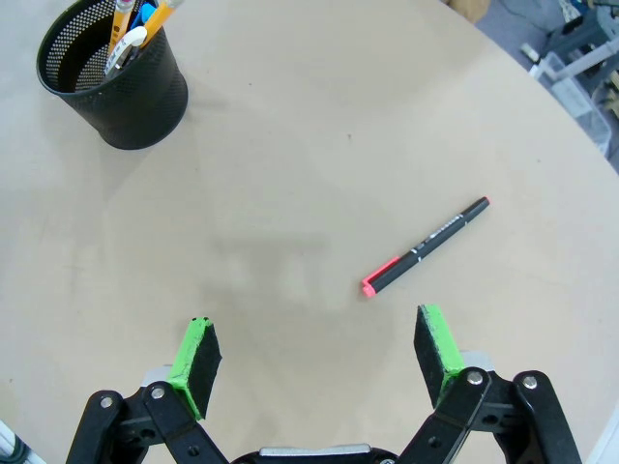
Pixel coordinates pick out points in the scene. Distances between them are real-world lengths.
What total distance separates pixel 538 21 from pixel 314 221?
6.451ft

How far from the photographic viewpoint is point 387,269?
0.247 meters

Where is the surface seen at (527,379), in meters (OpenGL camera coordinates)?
(0.061, -0.039, -0.079)

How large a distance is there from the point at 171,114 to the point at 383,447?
299 mm

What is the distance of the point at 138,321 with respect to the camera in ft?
0.745

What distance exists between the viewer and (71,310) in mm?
220

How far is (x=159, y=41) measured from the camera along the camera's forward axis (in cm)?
16.1

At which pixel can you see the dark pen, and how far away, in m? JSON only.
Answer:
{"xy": [426, 245], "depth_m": 0.249}

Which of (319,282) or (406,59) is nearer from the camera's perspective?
(319,282)

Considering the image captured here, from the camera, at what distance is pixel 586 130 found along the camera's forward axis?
3.795 feet

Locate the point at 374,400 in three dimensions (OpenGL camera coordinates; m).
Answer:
(0.049, -0.122, -0.243)

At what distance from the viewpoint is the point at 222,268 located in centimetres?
23.9

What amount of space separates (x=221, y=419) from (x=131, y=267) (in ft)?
0.421

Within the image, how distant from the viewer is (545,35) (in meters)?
1.308

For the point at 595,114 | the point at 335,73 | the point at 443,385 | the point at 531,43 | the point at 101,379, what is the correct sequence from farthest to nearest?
1. the point at 531,43
2. the point at 595,114
3. the point at 335,73
4. the point at 101,379
5. the point at 443,385

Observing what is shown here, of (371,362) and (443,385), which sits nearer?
(443,385)

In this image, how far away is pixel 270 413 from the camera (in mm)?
232

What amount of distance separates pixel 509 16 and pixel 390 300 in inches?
70.60
